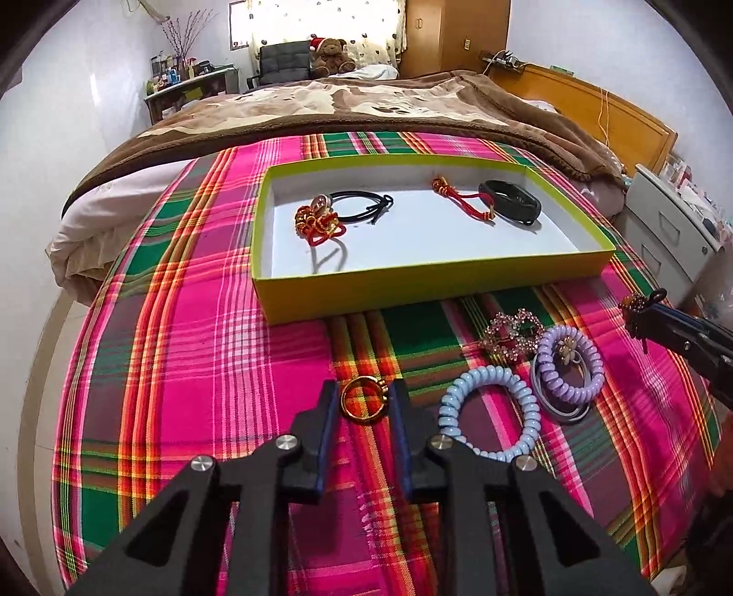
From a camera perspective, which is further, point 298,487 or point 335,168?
point 335,168

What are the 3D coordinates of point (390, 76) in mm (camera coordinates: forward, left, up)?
(1685, -233, 1961)

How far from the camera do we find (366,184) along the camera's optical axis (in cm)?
24.1

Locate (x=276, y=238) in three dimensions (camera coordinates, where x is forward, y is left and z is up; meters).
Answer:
(0.195, 0.063, 0.057)

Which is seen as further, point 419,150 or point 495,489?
point 419,150

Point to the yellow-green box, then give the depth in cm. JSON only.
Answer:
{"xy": [412, 284], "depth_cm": 14.3}

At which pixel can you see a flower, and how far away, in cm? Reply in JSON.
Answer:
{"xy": [568, 353], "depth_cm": 13.1}

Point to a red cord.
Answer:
(458,197)

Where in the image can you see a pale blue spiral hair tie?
[529, 403]

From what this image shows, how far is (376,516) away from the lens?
3.68 inches

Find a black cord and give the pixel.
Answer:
(374,208)

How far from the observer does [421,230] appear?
203mm

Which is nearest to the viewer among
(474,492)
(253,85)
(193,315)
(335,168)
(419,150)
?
(474,492)

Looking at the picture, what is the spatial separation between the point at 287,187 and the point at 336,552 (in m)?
0.258

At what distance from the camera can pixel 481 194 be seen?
0.235 meters

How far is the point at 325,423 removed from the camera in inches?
3.56

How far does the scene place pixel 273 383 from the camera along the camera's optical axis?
129mm

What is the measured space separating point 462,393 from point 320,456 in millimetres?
76

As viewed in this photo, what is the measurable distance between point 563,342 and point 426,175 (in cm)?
19.6

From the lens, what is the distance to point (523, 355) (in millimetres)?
138

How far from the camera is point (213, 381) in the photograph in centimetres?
12.8

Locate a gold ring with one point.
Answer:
(364, 403)

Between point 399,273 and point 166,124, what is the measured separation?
1016 mm
